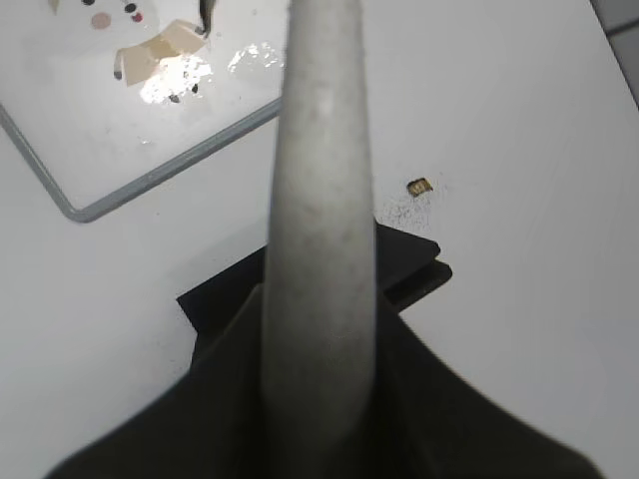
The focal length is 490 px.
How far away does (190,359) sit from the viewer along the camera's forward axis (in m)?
0.369

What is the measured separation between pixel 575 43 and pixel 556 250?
0.558ft

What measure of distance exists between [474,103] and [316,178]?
33.8 cm

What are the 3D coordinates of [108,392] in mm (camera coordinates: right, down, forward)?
(-155, 125, 361)

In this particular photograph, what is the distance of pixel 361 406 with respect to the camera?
3.49 inches

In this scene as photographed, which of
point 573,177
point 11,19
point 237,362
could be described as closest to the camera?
point 237,362

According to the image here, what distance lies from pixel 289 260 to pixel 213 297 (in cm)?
28.9

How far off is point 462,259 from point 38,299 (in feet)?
1.047

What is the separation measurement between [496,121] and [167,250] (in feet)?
0.902

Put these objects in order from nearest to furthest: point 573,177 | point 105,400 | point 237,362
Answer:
point 237,362
point 105,400
point 573,177

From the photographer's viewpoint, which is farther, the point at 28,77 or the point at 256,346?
the point at 28,77

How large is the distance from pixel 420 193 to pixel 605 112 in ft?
0.570

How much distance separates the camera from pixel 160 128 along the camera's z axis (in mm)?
343

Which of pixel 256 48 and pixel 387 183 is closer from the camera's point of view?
pixel 256 48

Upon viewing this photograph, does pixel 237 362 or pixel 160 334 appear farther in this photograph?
pixel 160 334

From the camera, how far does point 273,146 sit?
367 millimetres

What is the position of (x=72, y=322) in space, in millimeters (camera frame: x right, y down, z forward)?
(-177, 72, 351)

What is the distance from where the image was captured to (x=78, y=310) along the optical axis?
0.351 m

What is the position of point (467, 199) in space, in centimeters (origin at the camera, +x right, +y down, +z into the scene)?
(11.8, -1.8, 39.7)

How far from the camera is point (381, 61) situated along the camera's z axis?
37.3 cm

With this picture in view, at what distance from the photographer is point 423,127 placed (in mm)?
384

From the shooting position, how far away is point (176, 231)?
1.175 ft

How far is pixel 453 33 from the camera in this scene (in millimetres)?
380
